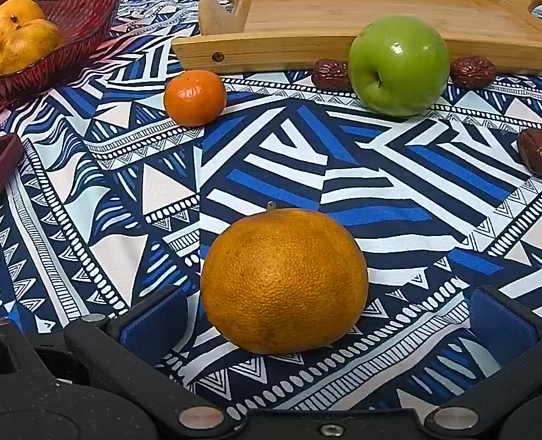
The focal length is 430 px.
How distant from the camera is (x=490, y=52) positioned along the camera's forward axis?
0.260 m

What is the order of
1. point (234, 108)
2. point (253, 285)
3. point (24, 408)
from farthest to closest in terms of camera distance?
point (234, 108), point (253, 285), point (24, 408)

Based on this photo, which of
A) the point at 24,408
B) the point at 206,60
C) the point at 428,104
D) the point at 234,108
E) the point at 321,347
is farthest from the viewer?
the point at 206,60

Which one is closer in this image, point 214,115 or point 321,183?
point 321,183

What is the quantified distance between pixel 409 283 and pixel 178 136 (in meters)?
0.146

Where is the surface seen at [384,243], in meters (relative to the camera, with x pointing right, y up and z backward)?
(0.045, -0.010, -0.170)

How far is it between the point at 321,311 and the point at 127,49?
1.111ft

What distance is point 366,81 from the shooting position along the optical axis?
0.708ft

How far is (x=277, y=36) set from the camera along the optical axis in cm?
25.9

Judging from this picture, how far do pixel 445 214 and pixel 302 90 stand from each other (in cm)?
12.6

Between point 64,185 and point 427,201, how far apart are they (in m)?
0.179

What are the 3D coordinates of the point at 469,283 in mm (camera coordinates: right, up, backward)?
(75, -26, -153)

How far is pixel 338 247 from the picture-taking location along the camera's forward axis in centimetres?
11.8

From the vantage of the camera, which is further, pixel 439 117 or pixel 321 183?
pixel 439 117

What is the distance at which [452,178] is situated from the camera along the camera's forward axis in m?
0.193

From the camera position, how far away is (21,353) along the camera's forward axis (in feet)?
0.250

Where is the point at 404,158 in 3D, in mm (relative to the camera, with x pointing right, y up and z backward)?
(65, 30, -205)

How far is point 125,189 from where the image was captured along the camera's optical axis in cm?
20.5

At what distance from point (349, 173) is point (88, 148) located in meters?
0.147

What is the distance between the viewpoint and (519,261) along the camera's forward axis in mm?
157

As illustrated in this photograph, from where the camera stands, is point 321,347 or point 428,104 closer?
point 321,347

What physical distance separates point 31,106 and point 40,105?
0.49 inches

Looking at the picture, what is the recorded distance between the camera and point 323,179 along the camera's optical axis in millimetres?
198
